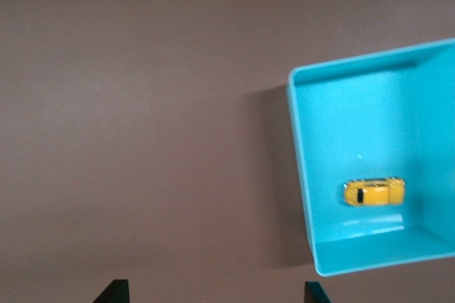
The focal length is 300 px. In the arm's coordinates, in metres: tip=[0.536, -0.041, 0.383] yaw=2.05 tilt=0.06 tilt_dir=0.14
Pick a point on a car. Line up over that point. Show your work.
Car: pixel (381, 191)
Spot straight below the gripper: (236, 174)
Offset right in the image ~ 0.254 m
Offset up in the image ~ -0.028 m
Image right, in the arm's axes = (cos(yaw), sin(yaw)) = (cos(2.05), sin(2.05)) = (-0.461, 0.887)
Image up, in the arm's axes = (-sin(yaw), cos(yaw)) = (-0.887, -0.461)
Move = offset right * image right + offset up * image up = 0.254 * (-0.461, 0.887) + (-0.028) * (-0.887, -0.461) = (-0.092, 0.238) m
New position = tip + move = (0.536, -0.041) + (-0.092, 0.238) = (0.444, 0.197) m
Length of the move = sqrt((-0.092)**2 + 0.238**2) = 0.255 m
Lined up before the move (within 0.02 m)? 0.255 >= 0.02, so no
